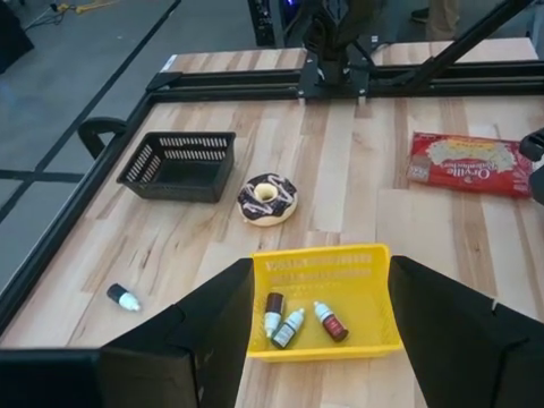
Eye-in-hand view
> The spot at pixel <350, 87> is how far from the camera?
0.637 m
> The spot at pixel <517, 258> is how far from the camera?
0.405 m
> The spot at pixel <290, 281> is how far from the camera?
0.435 m
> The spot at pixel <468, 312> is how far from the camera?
0.068 m
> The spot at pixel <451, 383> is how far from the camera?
0.071 m
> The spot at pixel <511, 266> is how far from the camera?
0.400 m
